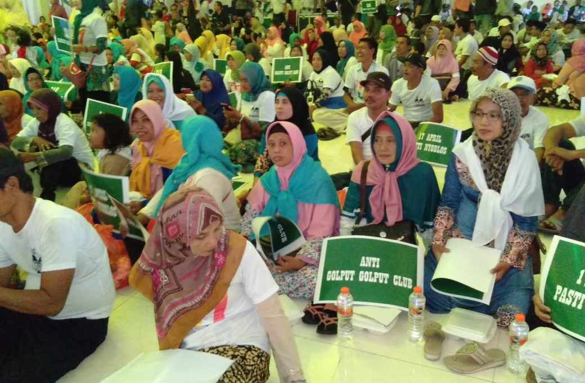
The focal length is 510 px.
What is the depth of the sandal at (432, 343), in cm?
242.6
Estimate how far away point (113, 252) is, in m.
3.076
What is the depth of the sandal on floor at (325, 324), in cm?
258.4
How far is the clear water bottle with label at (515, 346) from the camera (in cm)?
224.6
